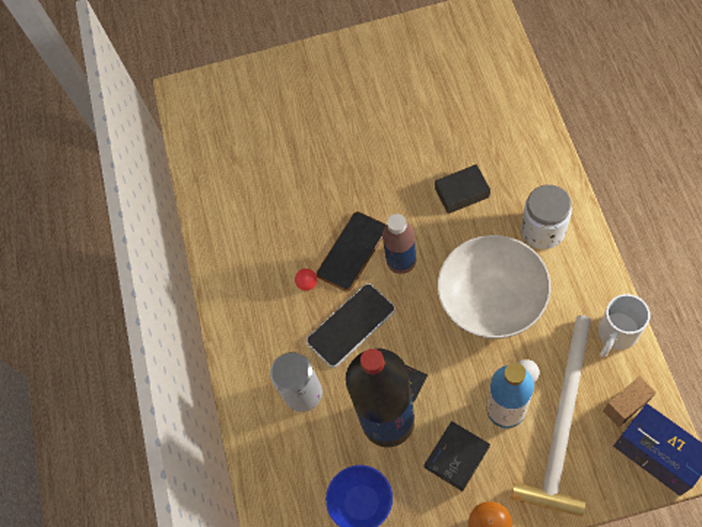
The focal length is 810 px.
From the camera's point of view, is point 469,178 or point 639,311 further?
point 469,178

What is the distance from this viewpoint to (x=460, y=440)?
50.05 inches

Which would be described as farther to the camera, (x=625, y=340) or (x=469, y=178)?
(x=469, y=178)

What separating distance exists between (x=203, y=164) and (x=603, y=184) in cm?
141.1

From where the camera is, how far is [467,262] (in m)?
1.41

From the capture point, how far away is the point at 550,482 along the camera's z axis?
1.23m

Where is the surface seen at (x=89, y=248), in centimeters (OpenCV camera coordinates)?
(-82.5, -4.4, 261.7)

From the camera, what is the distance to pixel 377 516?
1.25m

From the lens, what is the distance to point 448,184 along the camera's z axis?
1476 mm

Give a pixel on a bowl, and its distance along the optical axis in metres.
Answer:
(359, 498), 1.274 metres

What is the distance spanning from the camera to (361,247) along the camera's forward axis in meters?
1.47

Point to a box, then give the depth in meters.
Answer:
[457, 456], 1.261 meters

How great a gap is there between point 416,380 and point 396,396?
260 mm

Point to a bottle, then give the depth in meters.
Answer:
[510, 394], 1.168 meters

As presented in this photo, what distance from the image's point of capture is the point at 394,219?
133.0cm

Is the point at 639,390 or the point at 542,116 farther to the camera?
the point at 542,116

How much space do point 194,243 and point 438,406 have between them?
544mm

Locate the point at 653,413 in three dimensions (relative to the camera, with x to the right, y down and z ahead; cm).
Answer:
(46.2, 22.9, 121.4)

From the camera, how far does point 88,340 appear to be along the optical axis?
8.124ft

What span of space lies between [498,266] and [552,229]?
0.12 metres
